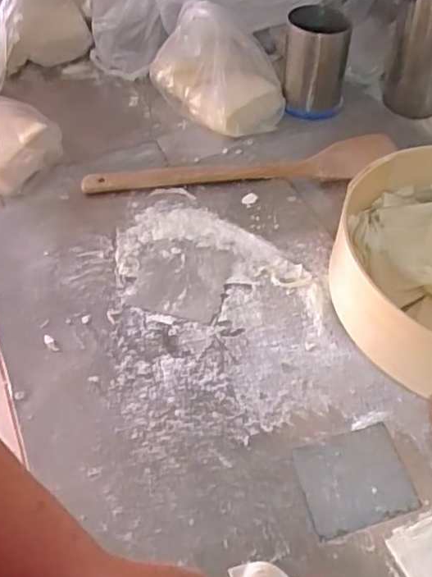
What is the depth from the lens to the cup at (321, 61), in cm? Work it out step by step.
Edges: (321, 4), (311, 119)
True size across the view ≈ 15.1 cm
Size in pixels = √((321 - 311)² + (119 - 4)²) = 115 px
Focal length ≈ 600 px
Depth = focal length × true size / size in pixels = 600 × 15.1 / 115 = 78.8 cm
